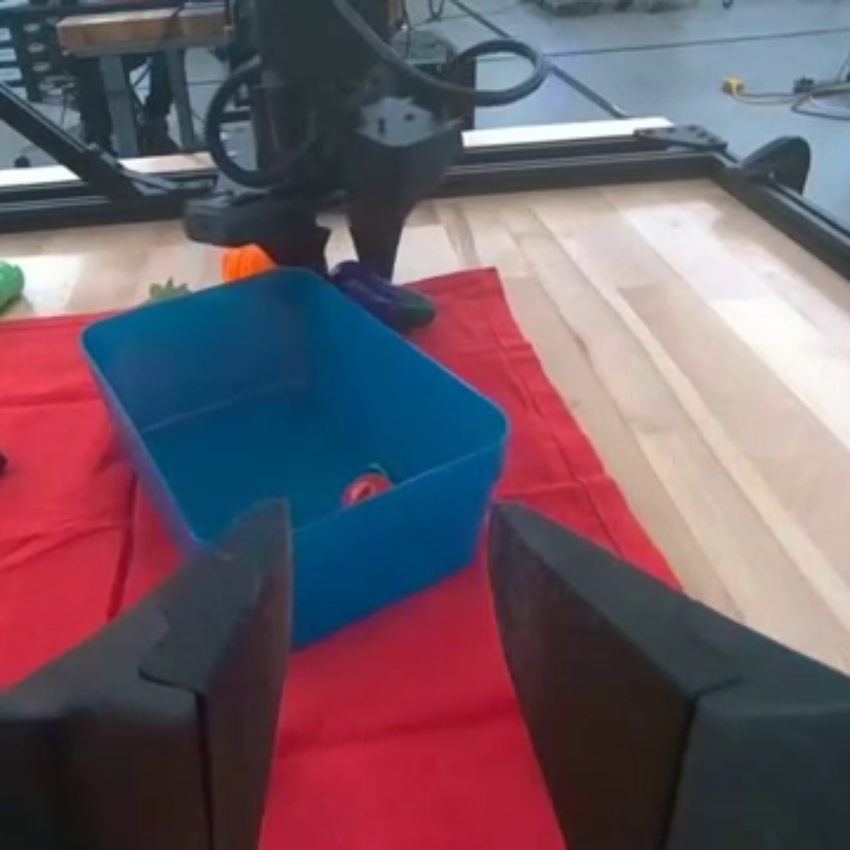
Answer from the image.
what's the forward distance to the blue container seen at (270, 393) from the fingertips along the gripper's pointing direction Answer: Approx. 32.0 centimetres
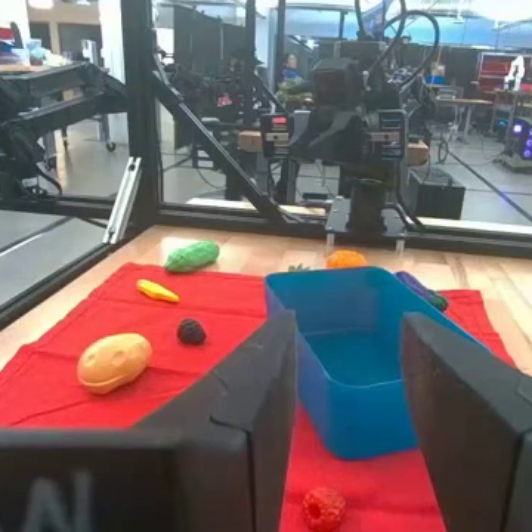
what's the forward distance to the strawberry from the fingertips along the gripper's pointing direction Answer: Approx. 11.5 centimetres
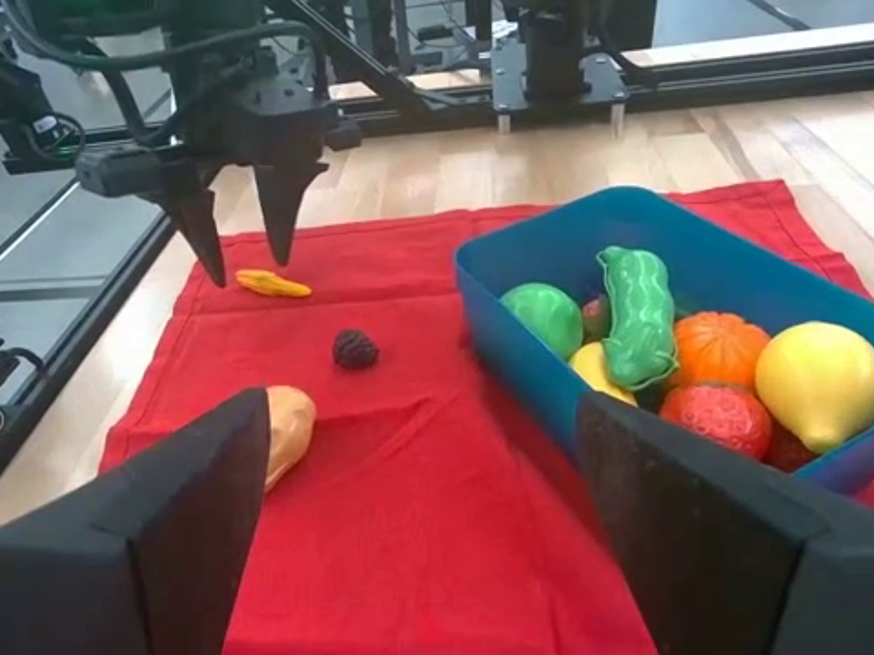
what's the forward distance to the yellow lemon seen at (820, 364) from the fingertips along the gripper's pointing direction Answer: Approx. 11.6 centimetres
